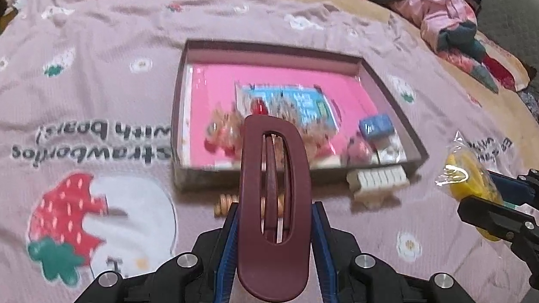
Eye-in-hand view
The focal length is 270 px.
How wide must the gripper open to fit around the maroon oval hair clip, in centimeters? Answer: 3.1 centimeters
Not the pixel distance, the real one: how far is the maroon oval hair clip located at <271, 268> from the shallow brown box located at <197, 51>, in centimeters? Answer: 35.0 centimeters
